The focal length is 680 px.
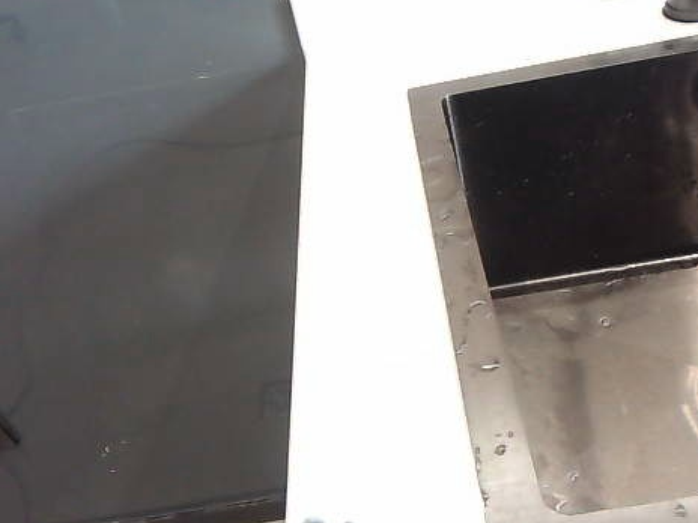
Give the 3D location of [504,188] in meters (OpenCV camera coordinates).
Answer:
(0.131, -0.062, 0.567)

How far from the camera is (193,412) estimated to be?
973mm

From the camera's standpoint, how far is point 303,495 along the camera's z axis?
0.957ft

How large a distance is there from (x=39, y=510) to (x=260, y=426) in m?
0.401

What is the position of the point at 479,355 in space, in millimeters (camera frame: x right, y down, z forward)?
(62, 45, 323)

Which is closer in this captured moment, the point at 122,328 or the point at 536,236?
the point at 536,236

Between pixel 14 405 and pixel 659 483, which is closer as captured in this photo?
pixel 659 483

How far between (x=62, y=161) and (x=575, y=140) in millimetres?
502

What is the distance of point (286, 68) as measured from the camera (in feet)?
2.172

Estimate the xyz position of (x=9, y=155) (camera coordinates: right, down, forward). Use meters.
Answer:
(-0.335, -0.105, 0.709)

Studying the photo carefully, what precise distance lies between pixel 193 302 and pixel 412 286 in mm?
523

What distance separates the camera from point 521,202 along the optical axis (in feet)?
1.888

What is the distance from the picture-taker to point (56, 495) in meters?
1.082

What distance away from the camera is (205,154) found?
716 millimetres

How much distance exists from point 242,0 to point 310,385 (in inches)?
16.41

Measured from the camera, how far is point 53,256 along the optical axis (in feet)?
2.590

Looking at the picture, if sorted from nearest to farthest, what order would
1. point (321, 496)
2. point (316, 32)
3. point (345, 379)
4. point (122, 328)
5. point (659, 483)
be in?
1. point (321, 496)
2. point (345, 379)
3. point (659, 483)
4. point (316, 32)
5. point (122, 328)

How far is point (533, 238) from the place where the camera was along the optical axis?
0.600 meters

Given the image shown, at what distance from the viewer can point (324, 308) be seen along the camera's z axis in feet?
1.231

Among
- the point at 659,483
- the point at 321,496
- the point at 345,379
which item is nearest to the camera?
the point at 321,496

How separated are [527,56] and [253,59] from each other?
0.845 feet

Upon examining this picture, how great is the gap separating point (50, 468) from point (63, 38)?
670mm

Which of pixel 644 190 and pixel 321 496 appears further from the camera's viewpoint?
pixel 644 190
